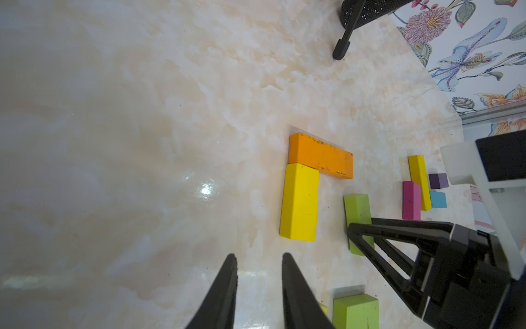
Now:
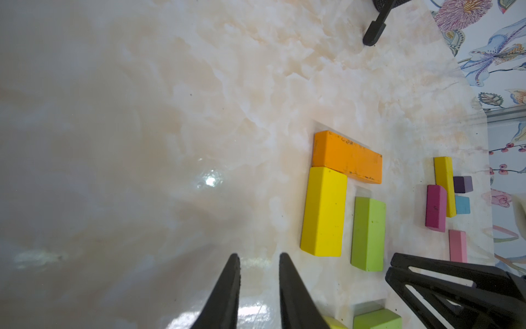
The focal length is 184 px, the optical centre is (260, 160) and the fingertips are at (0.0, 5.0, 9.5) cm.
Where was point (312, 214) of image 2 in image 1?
[288, 204]
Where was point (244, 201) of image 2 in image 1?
[227, 192]
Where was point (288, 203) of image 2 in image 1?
[267, 195]
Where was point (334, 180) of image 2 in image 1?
[307, 174]
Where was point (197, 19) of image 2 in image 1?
[184, 44]
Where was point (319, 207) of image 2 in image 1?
[294, 197]
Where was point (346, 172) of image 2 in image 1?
[318, 168]
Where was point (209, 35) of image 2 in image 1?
[195, 57]
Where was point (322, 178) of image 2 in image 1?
[295, 172]
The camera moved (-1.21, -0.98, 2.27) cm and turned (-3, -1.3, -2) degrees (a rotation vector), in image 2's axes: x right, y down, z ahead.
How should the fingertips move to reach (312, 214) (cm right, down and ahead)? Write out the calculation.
In image 1: (288, 204)
Lens distortion: small
Without the rotation = (288, 204) rotated by (3, 1.3, 2) degrees = (291, 195)
Parallax in x = 291 - 312 = -21 px
Pixels from centre = 291 - 260 = 31 px
Depth = (focal length · move right - pixels from centre · move ahead) / parallax = (184 · (-1.21) - 31 · 2.27) / (-21) = (-222.64 - 70.37) / (-21) = -293.01 / (-21) = 14.0 cm
Right of the camera ≈ 3.9 cm
Down from the camera ≈ 3.8 cm
Offset = (right, down, depth) - fingertips = (3.9, 3.8, 14.0) - (0.0, 5.0, 9.5) = (3.9, -1.2, 4.5) cm
Is that point where the fingertips would close? no
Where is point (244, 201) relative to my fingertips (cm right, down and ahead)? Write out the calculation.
In image 1: (227, 192)
Lens distortion: small
Without the rotation = (227, 192) rotated by (3, 1.3, 2) degrees = (231, 181)
Parallax in y = 181 - 201 = -20 px
Pixels from centre = 181 - 160 = 21 px
Depth = (focal length · move down - pixels from centre · move ahead) / parallax = (184 · (-0.98) - 21 · 2.27) / (-20) = (-180.32 - 47.67) / (-20) = -227.99 / (-20) = 11.4 cm
Right of the camera ≈ -1.0 cm
Down from the camera ≈ 2.3 cm
Offset = (right, down, depth) - fingertips = (-1.0, 2.3, 11.4) - (0.0, 5.0, 9.5) = (-1.0, -2.7, 1.9) cm
Is that point where the fingertips would close? no
